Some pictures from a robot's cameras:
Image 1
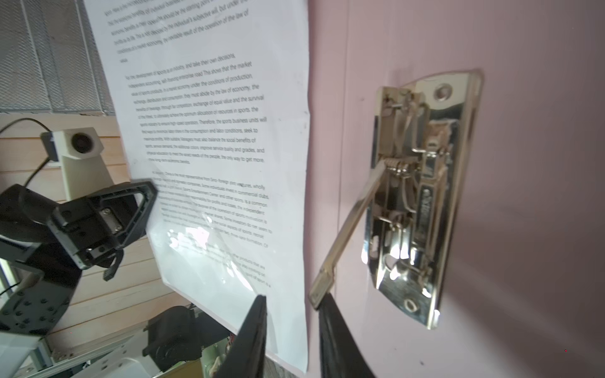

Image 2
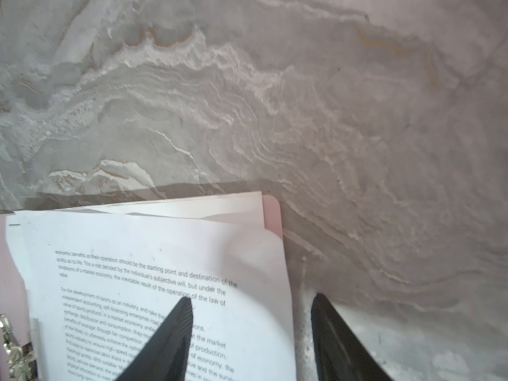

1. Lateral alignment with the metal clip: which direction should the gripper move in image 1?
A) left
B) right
B) right
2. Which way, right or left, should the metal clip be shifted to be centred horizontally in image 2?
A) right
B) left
A) right
